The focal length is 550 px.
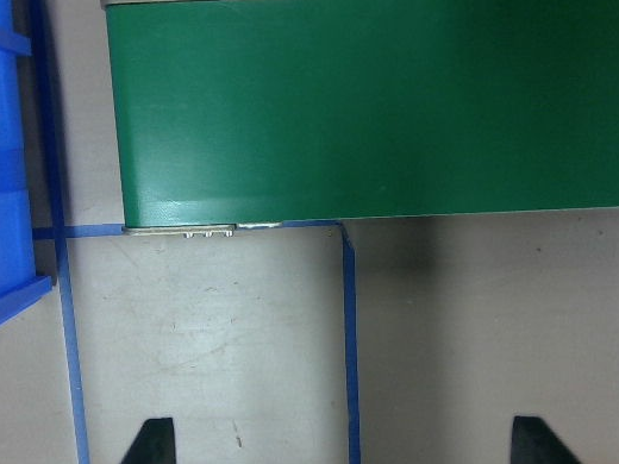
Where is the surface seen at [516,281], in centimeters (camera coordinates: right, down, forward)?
(17.6, 4.2, 47.3)

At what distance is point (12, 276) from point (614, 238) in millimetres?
488

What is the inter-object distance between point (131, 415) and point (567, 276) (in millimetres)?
395

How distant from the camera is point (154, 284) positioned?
1.528 feet

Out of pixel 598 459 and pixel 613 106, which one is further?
pixel 598 459

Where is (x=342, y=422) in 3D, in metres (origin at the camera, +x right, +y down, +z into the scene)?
(0.029, 0.169, 0.488)

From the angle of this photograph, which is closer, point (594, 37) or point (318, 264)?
point (594, 37)

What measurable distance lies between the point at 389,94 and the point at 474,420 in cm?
29.8

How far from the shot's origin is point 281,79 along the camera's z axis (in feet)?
1.237

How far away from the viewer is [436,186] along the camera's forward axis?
0.388 m

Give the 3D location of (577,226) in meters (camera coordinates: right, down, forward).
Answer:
(0.226, -0.005, 0.467)

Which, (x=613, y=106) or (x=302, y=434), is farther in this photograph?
(x=302, y=434)

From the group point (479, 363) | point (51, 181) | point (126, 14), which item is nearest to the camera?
point (126, 14)

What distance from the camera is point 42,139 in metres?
0.446

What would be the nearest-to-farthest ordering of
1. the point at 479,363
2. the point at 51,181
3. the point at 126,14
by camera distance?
the point at 126,14 < the point at 51,181 < the point at 479,363

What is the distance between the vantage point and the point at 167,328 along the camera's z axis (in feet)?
1.547

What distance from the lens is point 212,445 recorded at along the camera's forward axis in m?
0.488

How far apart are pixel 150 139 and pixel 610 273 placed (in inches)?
15.39

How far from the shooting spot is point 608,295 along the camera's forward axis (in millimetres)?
476

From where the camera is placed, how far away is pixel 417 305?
1.554 feet

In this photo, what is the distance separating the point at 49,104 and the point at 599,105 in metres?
0.414

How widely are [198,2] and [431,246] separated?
26.2cm

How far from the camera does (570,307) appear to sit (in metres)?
0.477
